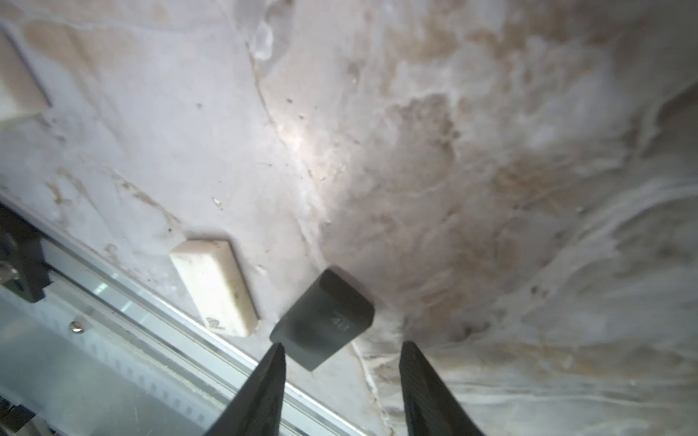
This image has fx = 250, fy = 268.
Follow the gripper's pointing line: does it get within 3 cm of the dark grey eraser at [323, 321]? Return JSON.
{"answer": true}

